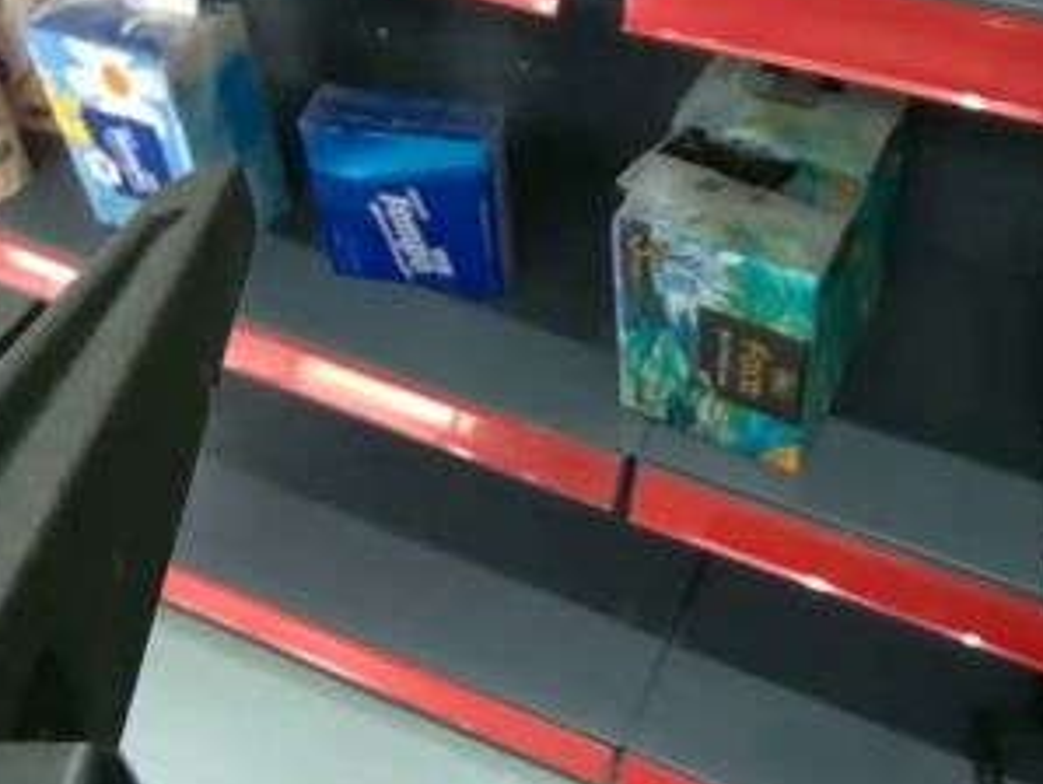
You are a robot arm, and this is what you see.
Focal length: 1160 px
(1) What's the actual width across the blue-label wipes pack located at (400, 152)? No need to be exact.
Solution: 139 mm.
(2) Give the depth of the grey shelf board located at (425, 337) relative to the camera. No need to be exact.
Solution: 850 mm.
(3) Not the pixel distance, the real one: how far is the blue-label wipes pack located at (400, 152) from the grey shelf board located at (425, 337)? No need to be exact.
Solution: 142 mm.
